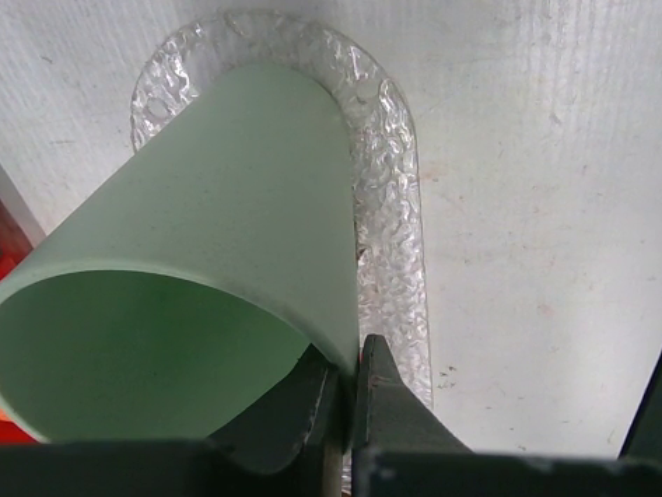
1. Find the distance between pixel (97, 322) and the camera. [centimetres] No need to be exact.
About 15cm.
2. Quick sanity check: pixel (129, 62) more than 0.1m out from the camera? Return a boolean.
True
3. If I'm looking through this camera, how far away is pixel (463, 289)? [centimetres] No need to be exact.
About 27cm.
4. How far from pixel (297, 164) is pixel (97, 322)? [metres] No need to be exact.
About 0.07m.
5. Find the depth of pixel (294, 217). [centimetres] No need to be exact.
About 13cm.
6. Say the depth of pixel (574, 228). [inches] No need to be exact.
About 9in.
